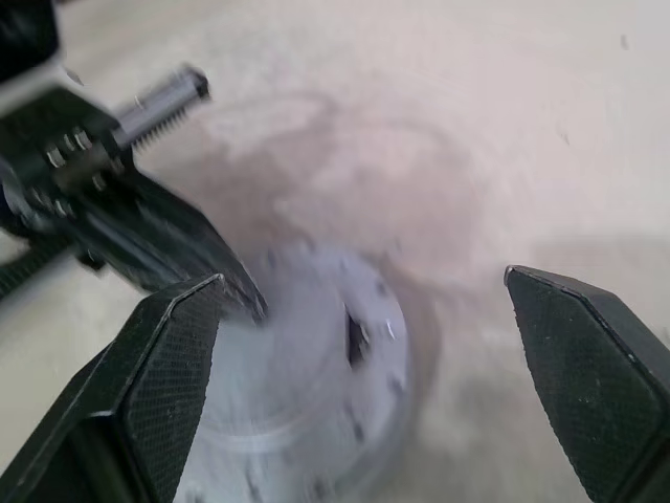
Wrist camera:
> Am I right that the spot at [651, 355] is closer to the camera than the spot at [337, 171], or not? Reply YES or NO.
YES
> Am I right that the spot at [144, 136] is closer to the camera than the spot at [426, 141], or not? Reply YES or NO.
YES
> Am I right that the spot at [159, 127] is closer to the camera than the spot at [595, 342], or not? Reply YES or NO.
NO
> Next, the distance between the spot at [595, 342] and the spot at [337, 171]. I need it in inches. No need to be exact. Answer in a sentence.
In the real scene, the spot at [595, 342] and the spot at [337, 171] are separated by 7 in, point to point.
